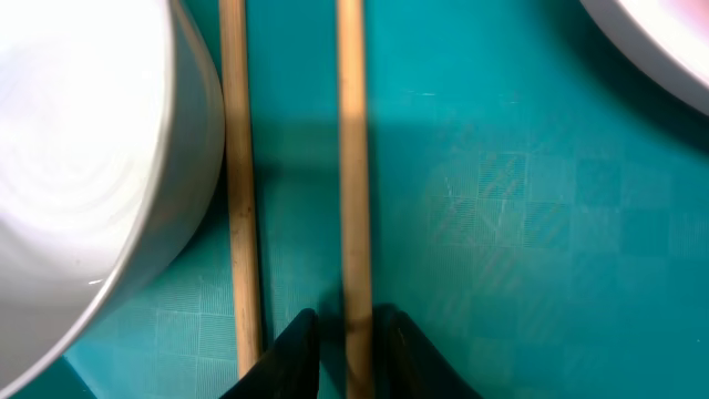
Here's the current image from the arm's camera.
<question>Tell me how far it is between the spot at pixel 639,231 and the spot at pixel 257,113. (in centimeters)</question>
<answer>about 10.9 cm</answer>
<question>How much distance lies between the spot at pixel 347,254 and the spot at pixel 158,102, point to point? (in centimeters)</question>
<answer>about 6.8 cm</answer>
<question>Estimate depth: the spot at pixel 404,248. (in centimeters)</question>
<answer>about 9.9 cm</answer>
<question>what is distance of the spot at pixel 257,113 to the camera
(in centimeters)</question>
<answer>about 10.2 cm</answer>
<question>Please estimate how far the spot at pixel 404,248 lies from the spot at pixel 527,136. (in centimeters)</question>
<answer>about 4.5 cm</answer>
